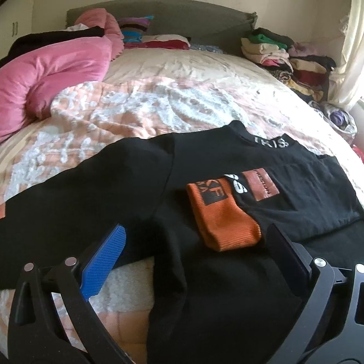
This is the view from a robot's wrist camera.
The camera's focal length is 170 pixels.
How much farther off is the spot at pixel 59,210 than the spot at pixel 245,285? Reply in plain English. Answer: About 31 mm.
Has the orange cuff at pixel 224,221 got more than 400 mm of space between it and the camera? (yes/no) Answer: no
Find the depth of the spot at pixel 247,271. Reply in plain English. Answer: The depth is 135 mm.
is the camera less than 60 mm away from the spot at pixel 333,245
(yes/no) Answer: no
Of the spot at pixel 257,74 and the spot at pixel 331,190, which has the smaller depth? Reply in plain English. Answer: Should be the spot at pixel 331,190.
